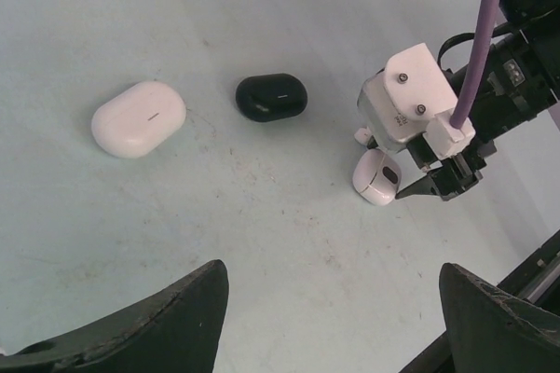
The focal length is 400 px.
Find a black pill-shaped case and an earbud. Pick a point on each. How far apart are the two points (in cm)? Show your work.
Black pill-shaped case: at (269, 93), depth ≈ 32.9 cm
Earbud: at (376, 172), depth ≈ 36.7 cm
Difference in the image plane ≈ 11.0 cm
Depth difference = 36.7 - 32.9 = 3.8 cm
Distance = sqrt(difference in the image plane^2 + depth difference^2) = sqrt(11.0^2 + 3.8^2) = 11.6 cm
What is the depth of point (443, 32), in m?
0.573
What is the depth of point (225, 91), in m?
0.334
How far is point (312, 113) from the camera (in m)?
0.379
